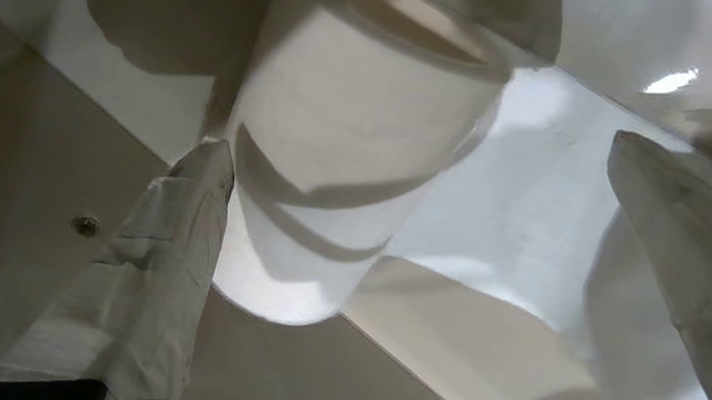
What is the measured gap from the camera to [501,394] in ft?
0.893

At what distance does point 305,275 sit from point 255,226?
23 mm

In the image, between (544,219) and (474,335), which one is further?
(474,335)

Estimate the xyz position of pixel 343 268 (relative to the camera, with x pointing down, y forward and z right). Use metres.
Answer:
(0.020, 0.157, -0.004)

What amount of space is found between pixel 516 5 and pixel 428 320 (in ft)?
0.488

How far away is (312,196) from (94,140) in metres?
0.091

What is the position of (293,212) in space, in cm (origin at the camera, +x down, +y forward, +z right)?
(0.3, 13.9, -1.7)

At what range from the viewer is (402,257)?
214 millimetres

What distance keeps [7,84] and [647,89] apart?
7.90 inches

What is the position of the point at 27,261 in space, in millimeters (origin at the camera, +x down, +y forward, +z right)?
(17, 143, -91)

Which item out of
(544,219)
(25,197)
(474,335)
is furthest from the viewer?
(474,335)

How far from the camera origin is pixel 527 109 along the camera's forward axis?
16.3 cm

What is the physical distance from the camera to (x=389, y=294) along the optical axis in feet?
0.759

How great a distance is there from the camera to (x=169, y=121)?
0.604 ft

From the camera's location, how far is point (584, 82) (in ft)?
0.510

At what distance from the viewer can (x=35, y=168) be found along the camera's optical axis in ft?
0.511

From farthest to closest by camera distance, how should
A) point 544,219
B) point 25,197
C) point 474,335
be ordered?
point 474,335 → point 544,219 → point 25,197

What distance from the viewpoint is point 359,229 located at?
0.145 meters

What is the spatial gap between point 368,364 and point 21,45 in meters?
0.189

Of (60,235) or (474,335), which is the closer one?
(60,235)

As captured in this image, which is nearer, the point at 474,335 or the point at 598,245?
the point at 598,245

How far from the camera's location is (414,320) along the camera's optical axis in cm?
24.1

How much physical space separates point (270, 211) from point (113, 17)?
8.5 cm
